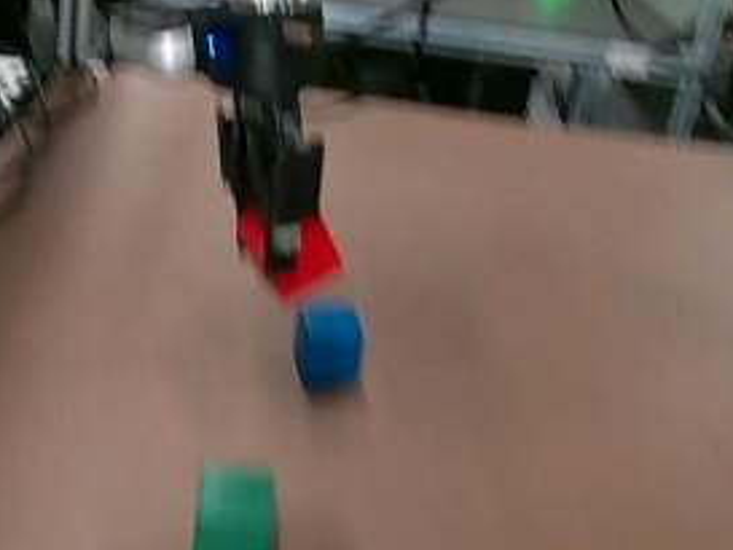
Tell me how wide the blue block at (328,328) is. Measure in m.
I'd say 0.057 m.
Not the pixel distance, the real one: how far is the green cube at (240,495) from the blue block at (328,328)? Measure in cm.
Around 22.3 cm.
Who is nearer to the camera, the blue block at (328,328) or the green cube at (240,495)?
The green cube, I think.
